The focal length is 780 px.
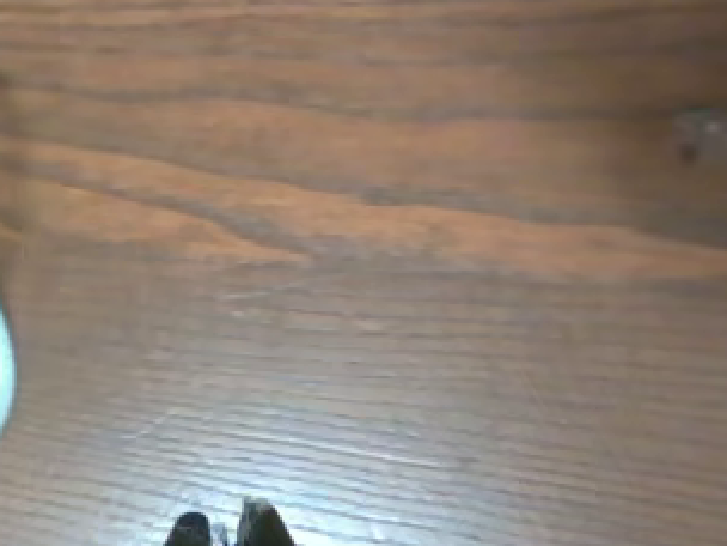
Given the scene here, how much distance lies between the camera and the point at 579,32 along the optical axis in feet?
0.783

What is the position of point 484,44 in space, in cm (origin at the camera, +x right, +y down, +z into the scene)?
(3.4, -6.7, 24.3)

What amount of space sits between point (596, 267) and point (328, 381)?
0.083m

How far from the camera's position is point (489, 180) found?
0.787 feet

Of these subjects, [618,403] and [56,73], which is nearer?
[618,403]

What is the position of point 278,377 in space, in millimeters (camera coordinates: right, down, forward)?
(-28, 33, 246)

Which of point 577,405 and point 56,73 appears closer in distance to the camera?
point 577,405

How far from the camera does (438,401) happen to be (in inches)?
9.37

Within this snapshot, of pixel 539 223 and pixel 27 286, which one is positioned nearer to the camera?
pixel 539 223

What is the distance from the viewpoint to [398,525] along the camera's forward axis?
0.237 m

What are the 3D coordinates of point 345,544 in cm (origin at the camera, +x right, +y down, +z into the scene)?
(-0.6, 8.4, 23.9)

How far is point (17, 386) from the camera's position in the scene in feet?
0.857

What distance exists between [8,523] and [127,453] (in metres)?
0.056

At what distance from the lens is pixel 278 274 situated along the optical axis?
24.8 centimetres

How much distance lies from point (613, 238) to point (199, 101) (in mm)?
133

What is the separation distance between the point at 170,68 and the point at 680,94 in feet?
0.501

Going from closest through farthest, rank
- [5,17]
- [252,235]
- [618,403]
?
[618,403] → [252,235] → [5,17]

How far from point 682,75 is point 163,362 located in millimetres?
174

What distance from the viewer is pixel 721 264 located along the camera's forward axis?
22.9cm

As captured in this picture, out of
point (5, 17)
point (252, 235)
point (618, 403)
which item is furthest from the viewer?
point (5, 17)

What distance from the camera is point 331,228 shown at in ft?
0.809

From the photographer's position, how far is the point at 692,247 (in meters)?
0.230

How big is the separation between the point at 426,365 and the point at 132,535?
11.4cm
